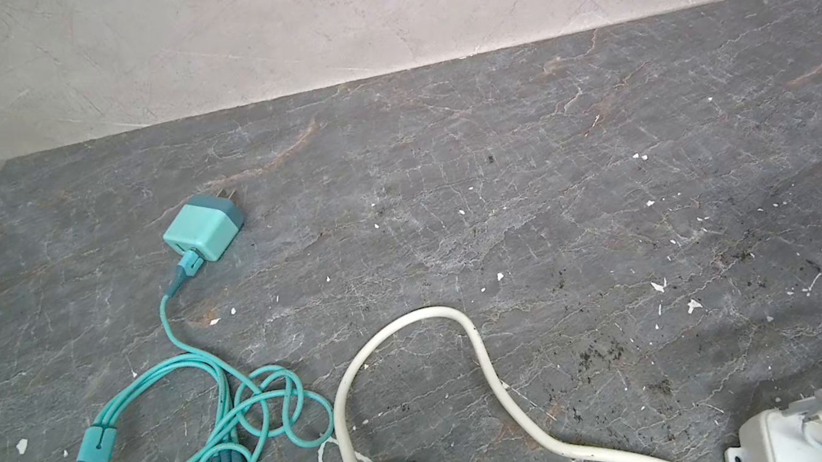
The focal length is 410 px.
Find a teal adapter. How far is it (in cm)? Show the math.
Position in the image: (209, 221)
Edge pixels: (171, 223), (219, 258)
Size in pixels = √((219 − 171)² + (258 − 223)²) = 59 px
True size ≈ 4.6 cm
Distance = focal length × true size ÷ size in pixels = 410 × 4.6 ÷ 59 = 32.0 cm
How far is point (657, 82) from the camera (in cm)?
42.9
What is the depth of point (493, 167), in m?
0.379
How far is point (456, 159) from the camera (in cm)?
38.9
